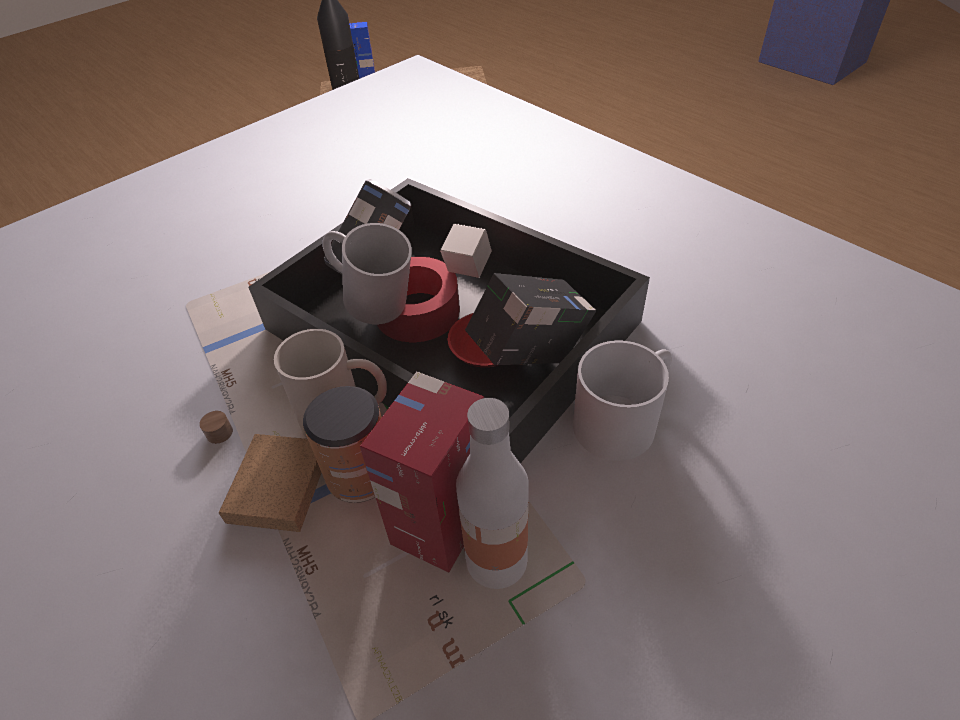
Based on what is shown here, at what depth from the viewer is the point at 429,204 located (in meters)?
0.96

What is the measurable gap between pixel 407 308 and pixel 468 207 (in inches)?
7.67

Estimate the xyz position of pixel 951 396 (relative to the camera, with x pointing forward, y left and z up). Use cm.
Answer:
(75.1, -54.1, -4.2)

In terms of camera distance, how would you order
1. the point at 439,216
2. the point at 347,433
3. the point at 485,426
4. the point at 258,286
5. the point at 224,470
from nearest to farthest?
the point at 485,426, the point at 347,433, the point at 224,470, the point at 258,286, the point at 439,216

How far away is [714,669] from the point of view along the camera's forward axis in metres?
0.56

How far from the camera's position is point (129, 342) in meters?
0.87

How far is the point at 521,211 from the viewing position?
103.5 cm

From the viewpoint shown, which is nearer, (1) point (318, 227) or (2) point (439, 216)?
(2) point (439, 216)

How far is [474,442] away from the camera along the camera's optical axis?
481mm

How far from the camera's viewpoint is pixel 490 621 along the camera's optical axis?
1.970 ft

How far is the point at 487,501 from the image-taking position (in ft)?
1.68

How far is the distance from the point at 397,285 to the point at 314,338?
0.11 m

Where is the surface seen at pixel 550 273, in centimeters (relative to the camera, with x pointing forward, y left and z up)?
(89.1, -9.6, 11.8)

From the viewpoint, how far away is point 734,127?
2.80m

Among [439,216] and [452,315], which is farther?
[439,216]

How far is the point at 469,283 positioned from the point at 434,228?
5.14 inches

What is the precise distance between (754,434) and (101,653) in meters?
0.69
